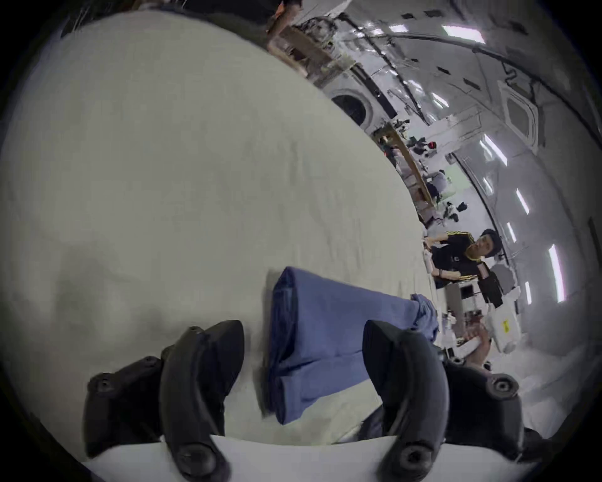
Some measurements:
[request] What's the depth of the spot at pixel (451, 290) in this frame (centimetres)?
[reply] Estimated at 268 centimeters.
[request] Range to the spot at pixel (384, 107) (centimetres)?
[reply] About 109 centimeters from the camera.
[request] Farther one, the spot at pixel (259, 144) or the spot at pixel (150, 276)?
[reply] The spot at pixel (259, 144) is further.
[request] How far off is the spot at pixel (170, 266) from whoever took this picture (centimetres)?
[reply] 10 centimeters or so.
